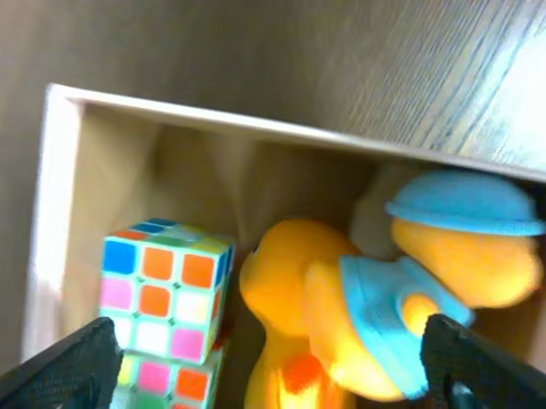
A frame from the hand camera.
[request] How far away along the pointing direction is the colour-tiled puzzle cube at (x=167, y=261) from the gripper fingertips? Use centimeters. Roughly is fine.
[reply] I'd say 8 cm.
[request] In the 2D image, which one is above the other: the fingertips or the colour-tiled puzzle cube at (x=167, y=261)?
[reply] The colour-tiled puzzle cube at (x=167, y=261) appears above the fingertips in the 2D image.
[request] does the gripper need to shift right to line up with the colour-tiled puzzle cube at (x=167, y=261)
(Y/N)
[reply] N
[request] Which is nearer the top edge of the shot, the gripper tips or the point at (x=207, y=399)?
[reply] The gripper tips are closer to the top edge than the point at (x=207, y=399).
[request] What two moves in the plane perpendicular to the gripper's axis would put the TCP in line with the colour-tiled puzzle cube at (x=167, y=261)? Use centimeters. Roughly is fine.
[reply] Move the gripper 5 cm left and 3 cm down.
